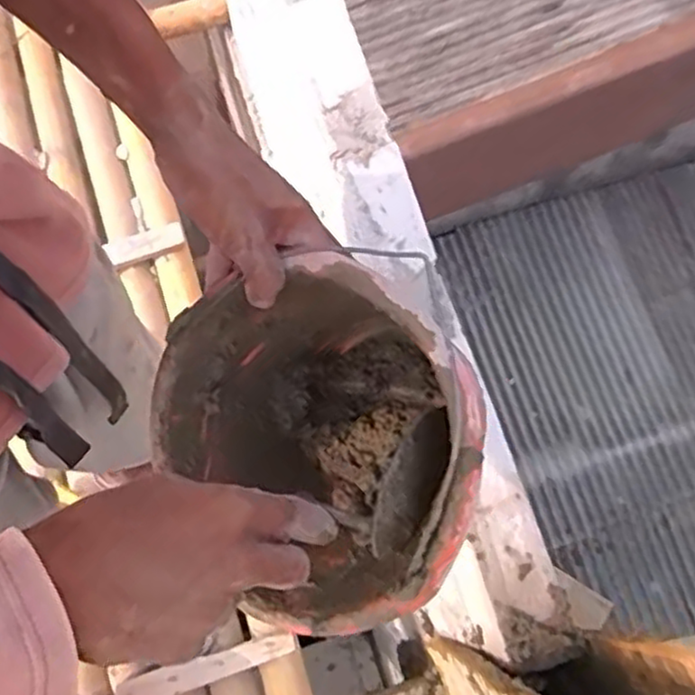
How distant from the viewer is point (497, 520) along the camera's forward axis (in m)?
0.733

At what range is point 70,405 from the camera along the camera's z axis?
591mm

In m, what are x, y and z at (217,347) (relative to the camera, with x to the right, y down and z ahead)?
(-0.095, 0.000, 0.528)

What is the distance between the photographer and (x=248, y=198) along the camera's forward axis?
423mm

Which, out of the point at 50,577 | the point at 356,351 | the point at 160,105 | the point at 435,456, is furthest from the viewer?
the point at 356,351

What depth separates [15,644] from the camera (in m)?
0.289

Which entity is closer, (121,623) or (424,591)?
(121,623)

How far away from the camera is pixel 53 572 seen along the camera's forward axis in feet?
0.987

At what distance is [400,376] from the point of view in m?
0.590

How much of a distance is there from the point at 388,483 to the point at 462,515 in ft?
0.154

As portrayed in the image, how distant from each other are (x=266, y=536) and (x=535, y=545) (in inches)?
17.21

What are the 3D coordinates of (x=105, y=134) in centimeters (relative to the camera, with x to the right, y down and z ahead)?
(-46.9, -41.1, 139.0)

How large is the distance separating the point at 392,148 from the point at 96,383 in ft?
1.386

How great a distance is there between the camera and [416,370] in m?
0.583

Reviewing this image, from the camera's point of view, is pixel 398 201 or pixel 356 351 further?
pixel 398 201

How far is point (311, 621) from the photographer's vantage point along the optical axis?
464mm

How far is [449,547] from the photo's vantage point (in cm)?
42.0

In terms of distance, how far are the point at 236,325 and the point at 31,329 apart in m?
0.138

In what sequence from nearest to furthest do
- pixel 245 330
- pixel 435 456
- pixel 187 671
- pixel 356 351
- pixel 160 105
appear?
pixel 160 105 < pixel 435 456 < pixel 245 330 < pixel 356 351 < pixel 187 671

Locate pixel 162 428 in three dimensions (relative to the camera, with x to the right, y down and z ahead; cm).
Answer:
(-13.4, 5.9, 52.3)

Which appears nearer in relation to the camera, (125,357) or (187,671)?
(125,357)

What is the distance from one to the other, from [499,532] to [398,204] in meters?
0.368
